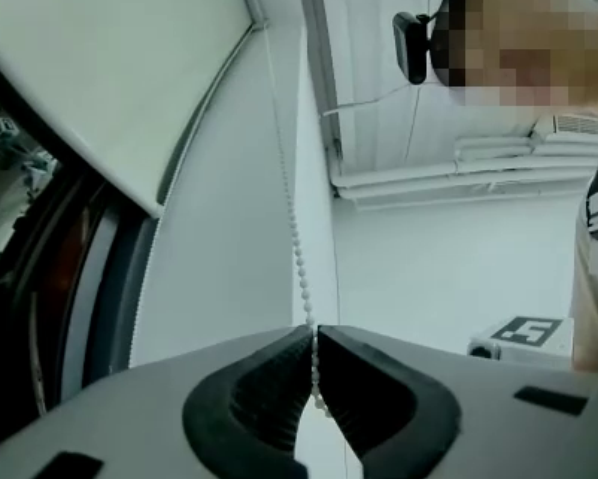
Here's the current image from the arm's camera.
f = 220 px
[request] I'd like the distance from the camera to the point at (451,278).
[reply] Along the camera's viewing axis, the point at (451,278) is 1.61 metres out.
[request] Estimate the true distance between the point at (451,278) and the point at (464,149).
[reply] The estimated distance from the point at (464,149) to the point at (451,278) is 1.10 metres.
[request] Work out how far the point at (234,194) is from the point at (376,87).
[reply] The 3D distance between the point at (234,194) and the point at (376,87) comes to 1.50 metres.
